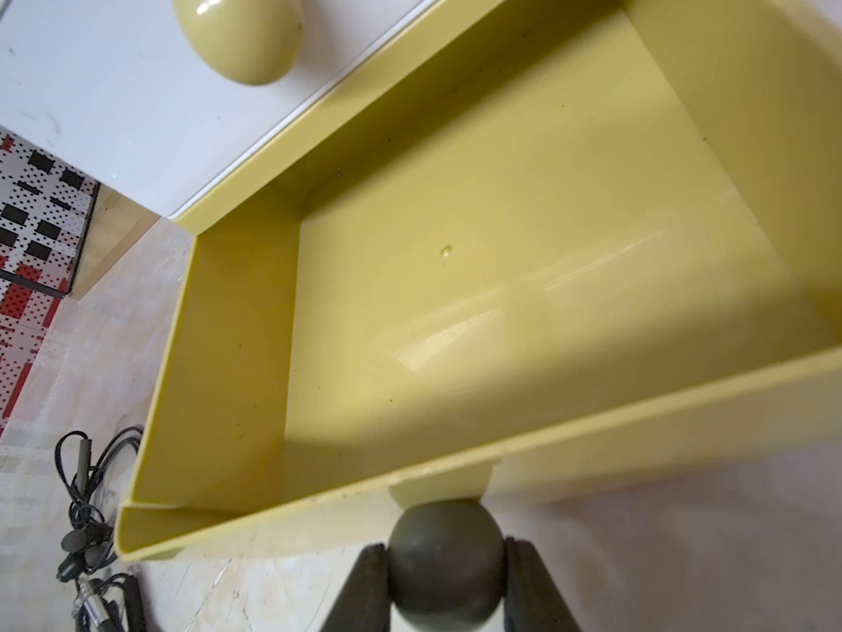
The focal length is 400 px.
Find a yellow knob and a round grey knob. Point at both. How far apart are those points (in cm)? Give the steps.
Yellow knob: pixel (244, 35), depth ~ 9.4 cm
Round grey knob: pixel (445, 545), depth ~ 8.6 cm
Difference across the image ~ 11.9 cm
Depth difference = 9.4 - 8.6 = 0.8 cm
Distance = sqrt(difference across the image**2 + depth difference**2) = sqrt(11.9**2 + 0.8**2) = 11.9 cm
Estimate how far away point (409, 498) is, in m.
0.095
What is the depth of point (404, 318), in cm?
16.3
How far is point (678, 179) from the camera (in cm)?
12.1
